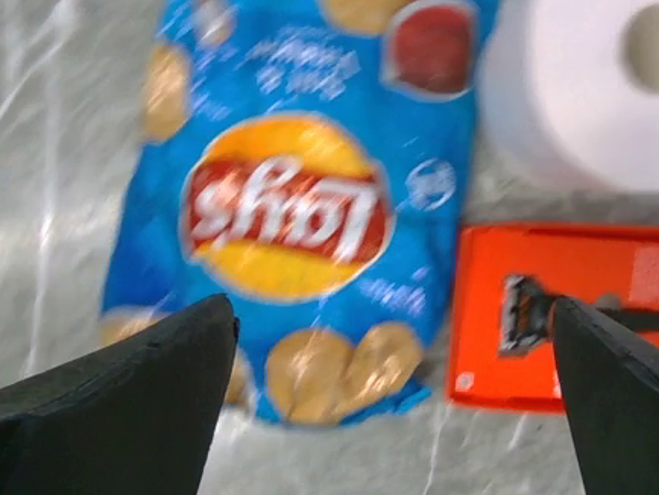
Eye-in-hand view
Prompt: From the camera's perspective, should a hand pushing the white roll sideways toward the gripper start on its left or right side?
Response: right

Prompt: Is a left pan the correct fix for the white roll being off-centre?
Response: no

